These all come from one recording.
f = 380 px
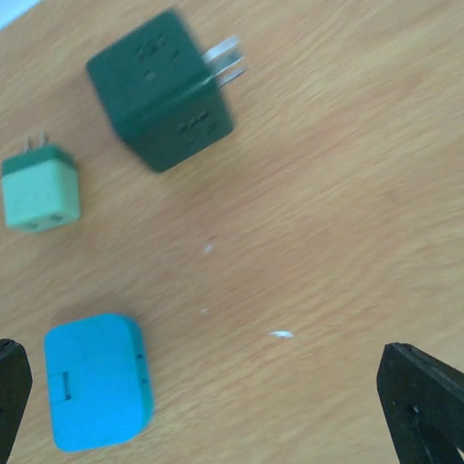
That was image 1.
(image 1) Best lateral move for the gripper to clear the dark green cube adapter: right.
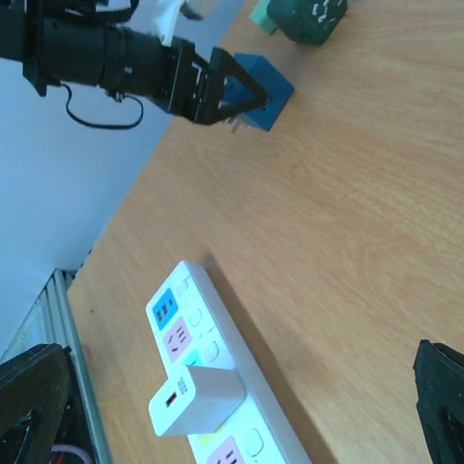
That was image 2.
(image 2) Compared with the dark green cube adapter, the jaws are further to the left in the image.
